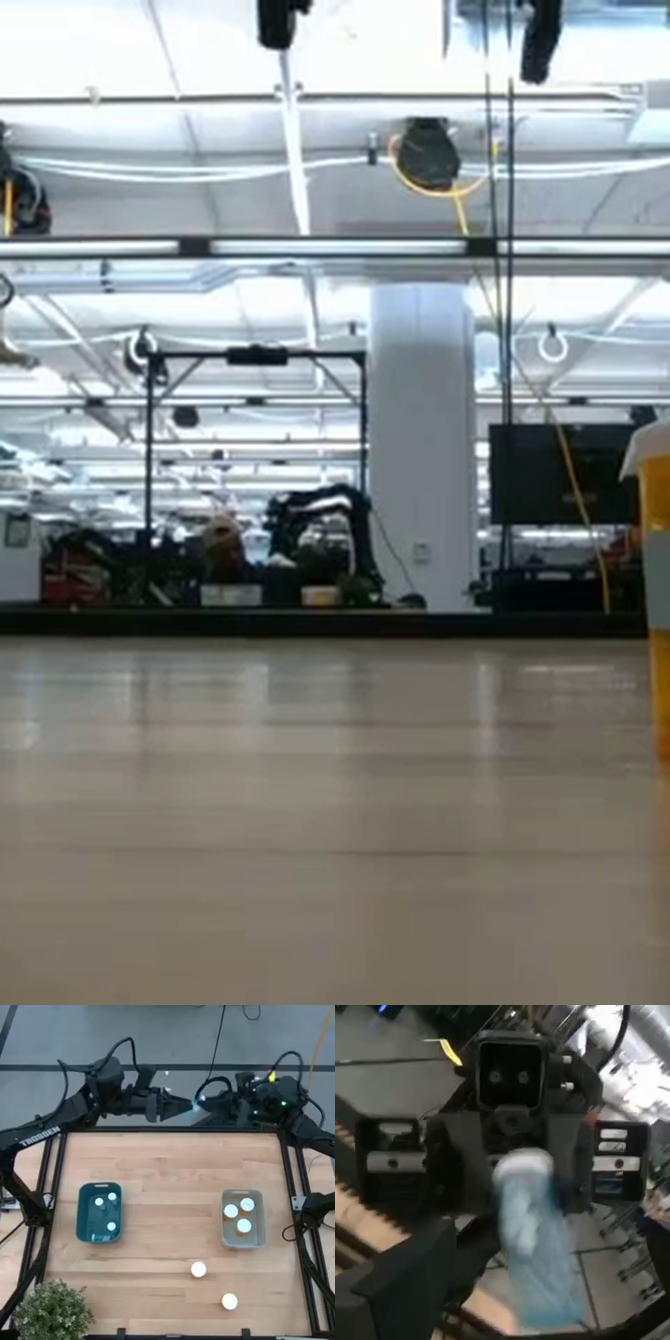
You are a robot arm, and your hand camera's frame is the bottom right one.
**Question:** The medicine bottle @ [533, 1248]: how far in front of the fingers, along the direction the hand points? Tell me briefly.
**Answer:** Estimated 0.01 m.

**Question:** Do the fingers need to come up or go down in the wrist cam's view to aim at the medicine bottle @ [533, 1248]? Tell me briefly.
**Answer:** Down in the wrist-cam view.

